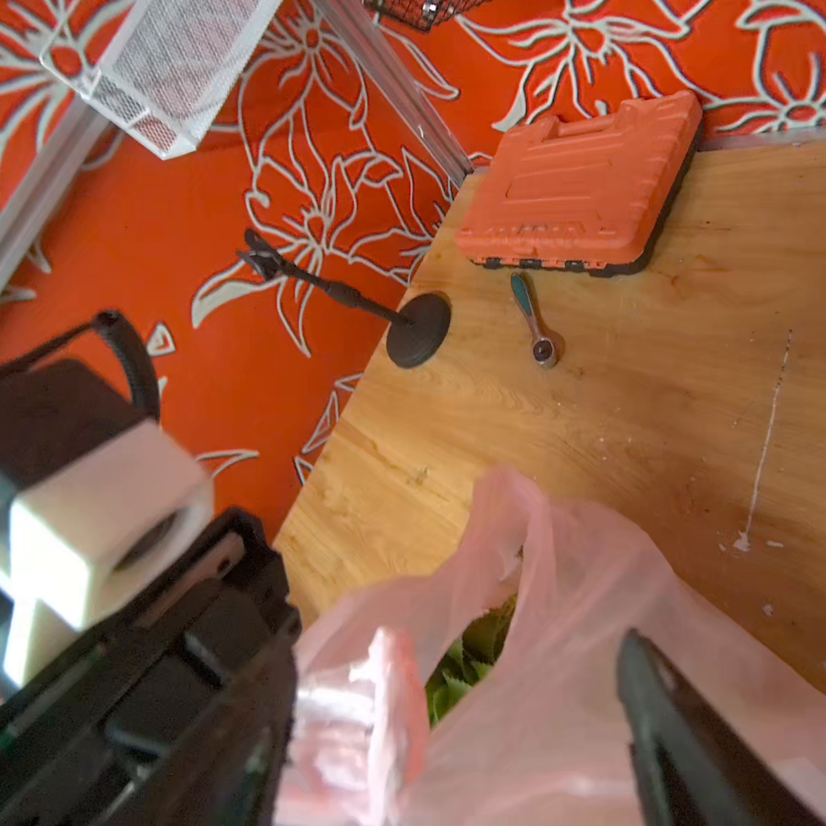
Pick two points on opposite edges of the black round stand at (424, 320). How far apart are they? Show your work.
Real size ≈ 11.6 cm
Edge pixels: (397, 365), (440, 294)
Apparent size = √((440 - 397)² + (365 - 294)²) = 83 px
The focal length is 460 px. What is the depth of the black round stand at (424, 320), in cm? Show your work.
Distance from the camera = focal length · real size / apparent size = 460 · 11.6 / 83 = 64.3 cm
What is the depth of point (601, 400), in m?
0.472
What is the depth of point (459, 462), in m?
0.553
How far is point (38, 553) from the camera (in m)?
0.088
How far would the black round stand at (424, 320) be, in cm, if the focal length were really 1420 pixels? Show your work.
Distance from the camera = focal length · real size / apparent size = 1420 · 11.6 / 83 = 198.5 cm
